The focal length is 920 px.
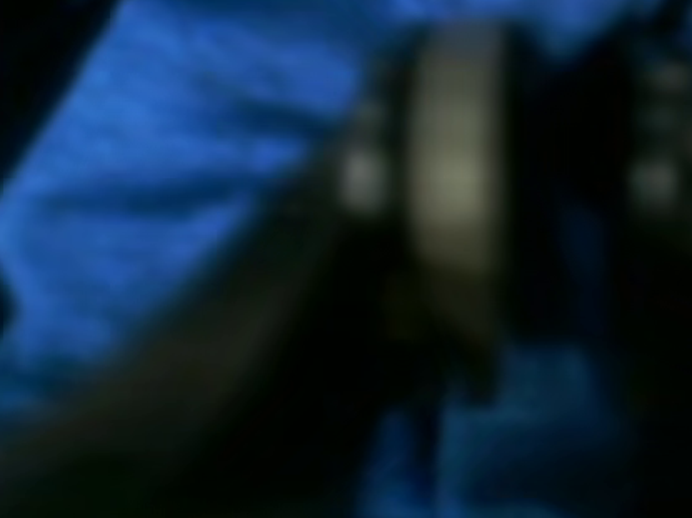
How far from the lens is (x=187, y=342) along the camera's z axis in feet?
0.248

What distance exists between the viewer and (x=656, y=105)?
9.0 centimetres

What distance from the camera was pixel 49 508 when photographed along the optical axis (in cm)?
6.1

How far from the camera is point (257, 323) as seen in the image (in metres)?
0.077

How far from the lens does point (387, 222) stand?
0.092m

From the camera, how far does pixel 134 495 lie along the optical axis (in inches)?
2.42

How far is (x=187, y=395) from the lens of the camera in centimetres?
7.0

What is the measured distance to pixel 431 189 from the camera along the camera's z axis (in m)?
0.091
